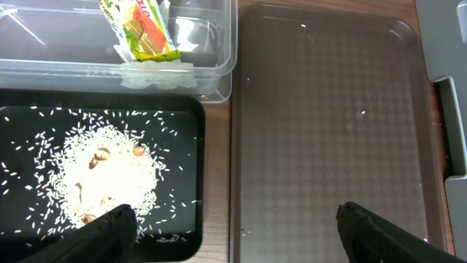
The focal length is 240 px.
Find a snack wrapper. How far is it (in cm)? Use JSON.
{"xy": [133, 15], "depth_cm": 25.0}
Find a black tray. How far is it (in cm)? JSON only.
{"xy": [26, 123], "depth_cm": 29.3}
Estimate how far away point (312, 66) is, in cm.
35.6
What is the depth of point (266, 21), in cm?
35.9
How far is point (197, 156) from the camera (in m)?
0.313
